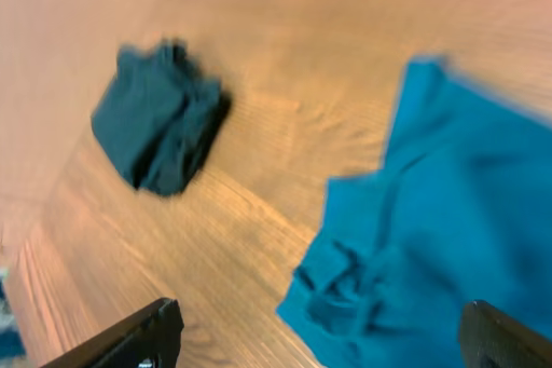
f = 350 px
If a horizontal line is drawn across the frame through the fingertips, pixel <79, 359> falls below it.
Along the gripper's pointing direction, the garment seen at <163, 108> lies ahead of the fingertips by 37.2cm.
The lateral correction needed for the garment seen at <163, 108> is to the left.
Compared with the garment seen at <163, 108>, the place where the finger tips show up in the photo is lower.
